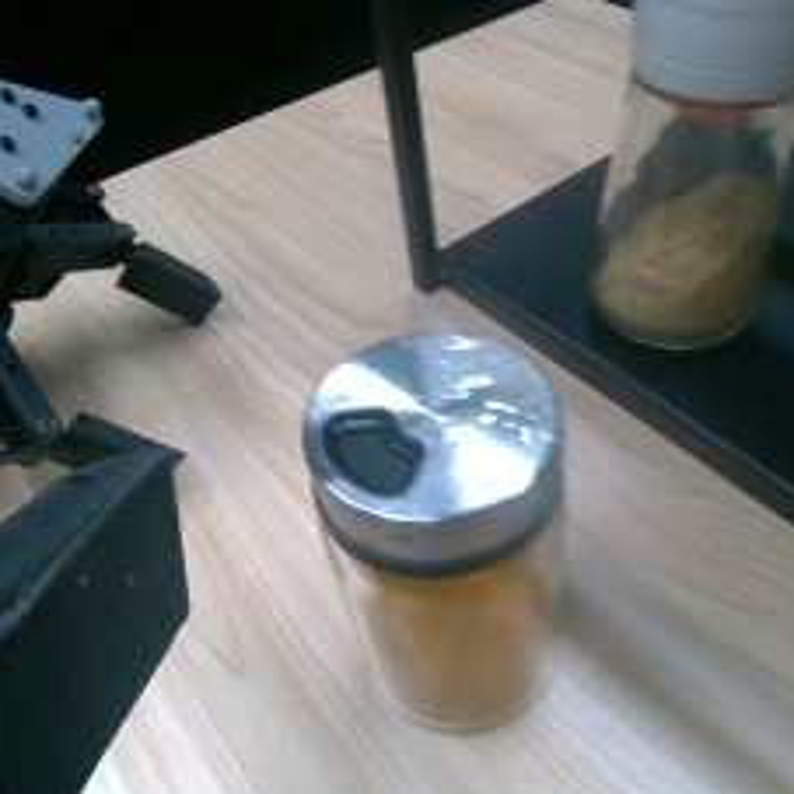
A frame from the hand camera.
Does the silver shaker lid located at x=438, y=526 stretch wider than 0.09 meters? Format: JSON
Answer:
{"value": false}
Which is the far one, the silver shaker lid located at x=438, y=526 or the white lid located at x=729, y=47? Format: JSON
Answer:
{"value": "white lid"}
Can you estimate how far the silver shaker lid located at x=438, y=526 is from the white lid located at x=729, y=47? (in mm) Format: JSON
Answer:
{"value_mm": 164}
